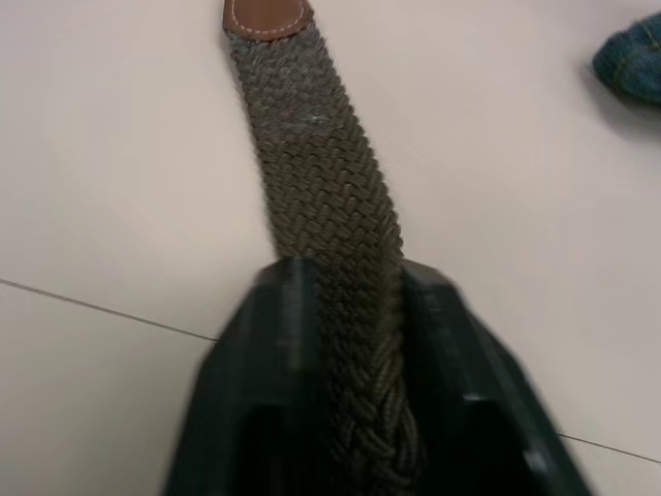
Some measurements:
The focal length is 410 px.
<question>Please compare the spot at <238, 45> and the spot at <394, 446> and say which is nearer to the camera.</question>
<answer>spot at <394, 446></answer>
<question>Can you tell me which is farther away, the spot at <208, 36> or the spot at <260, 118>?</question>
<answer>spot at <208, 36></answer>
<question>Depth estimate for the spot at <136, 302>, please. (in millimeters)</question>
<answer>97</answer>
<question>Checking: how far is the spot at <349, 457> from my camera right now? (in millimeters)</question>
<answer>65</answer>
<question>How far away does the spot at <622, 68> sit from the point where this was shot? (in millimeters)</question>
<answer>121</answer>
